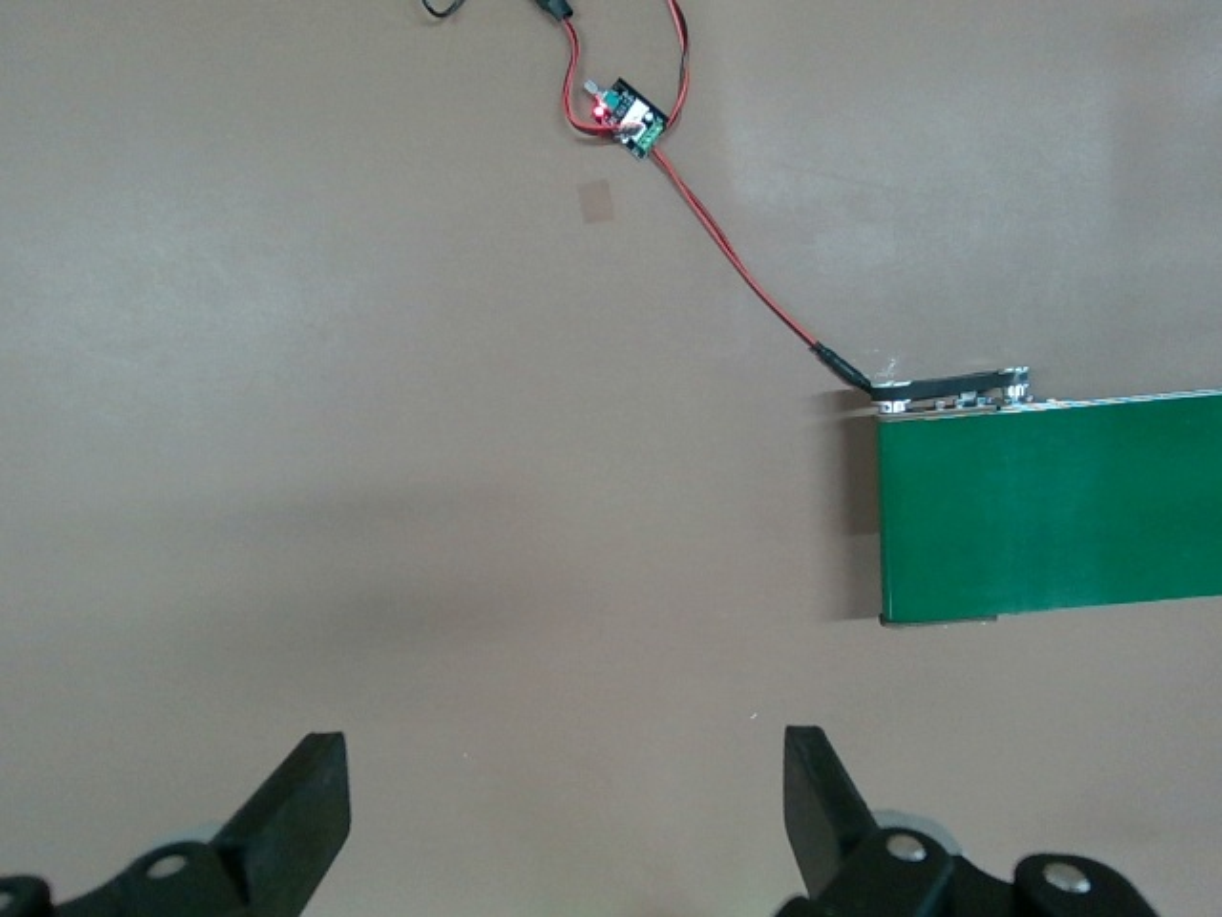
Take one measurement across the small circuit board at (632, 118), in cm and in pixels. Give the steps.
Actual size ≈ 5.2 cm
Edge pixels: (602, 90), (655, 140)
Size in the image = √((655 − 602)² + (140 − 90)²) = 73 px
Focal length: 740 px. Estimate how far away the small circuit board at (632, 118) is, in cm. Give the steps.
Distance from the camera = focal length × actual size ÷ size in the image = 740 × 5.2 ÷ 73 = 52.7 cm
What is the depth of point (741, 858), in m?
0.648
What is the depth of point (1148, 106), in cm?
53.7
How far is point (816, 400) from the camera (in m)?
0.578
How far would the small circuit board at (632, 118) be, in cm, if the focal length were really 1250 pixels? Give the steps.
Distance from the camera = focal length × actual size ÷ size in the image = 1250 × 5.2 ÷ 73 = 89.0 cm
